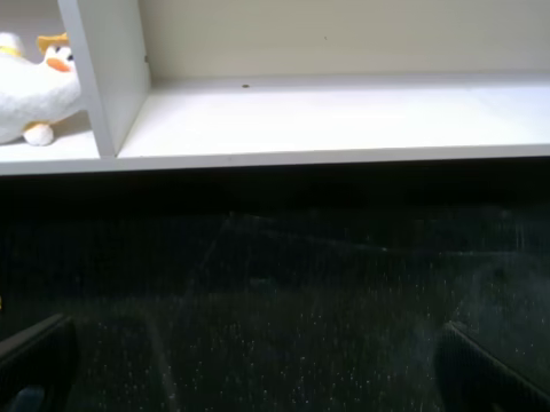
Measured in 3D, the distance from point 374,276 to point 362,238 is five centimetres.
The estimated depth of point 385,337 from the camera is twenty-seven centimetres.
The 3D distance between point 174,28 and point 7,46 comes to seventeen centimetres.
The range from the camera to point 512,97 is forty-one centimetres.
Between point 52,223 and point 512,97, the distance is fifty centimetres.
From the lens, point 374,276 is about thirty-two centimetres away.
